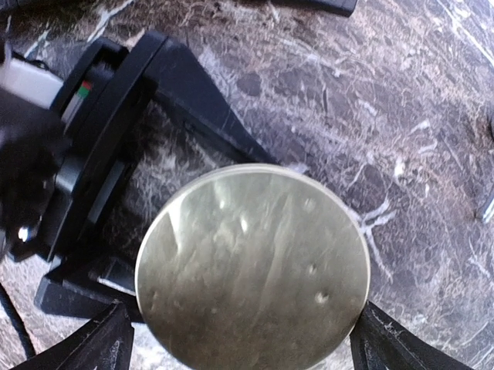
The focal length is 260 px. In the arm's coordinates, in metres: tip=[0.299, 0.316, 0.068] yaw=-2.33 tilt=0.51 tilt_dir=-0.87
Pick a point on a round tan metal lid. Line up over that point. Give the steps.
Round tan metal lid: at (252, 271)
Spot straight below the gripper: (240, 319)
Error right in the picture ≈ 0.004 m
Error up in the picture ≈ 0.023 m
Picture right, in the arm's axes = (cos(yaw), sin(yaw)) = (cos(-2.33), sin(-2.33)) = (-0.688, -0.725)
Picture up, in the arm's axes = (-sin(yaw), cos(yaw)) = (0.725, -0.688)
Move = error right × picture right + error up × picture up = 0.004 × (-0.688, -0.725) + 0.023 × (0.725, -0.688) = (0.014, -0.019) m
Target = tip + move = (0.299, 0.316) + (0.014, -0.019) = (0.313, 0.297) m
Length of the move = √(0.014² + (-0.019)²) = 0.024 m
Lined up before the move (within 0.02 m)? 0.024 ≥ 0.02, so no
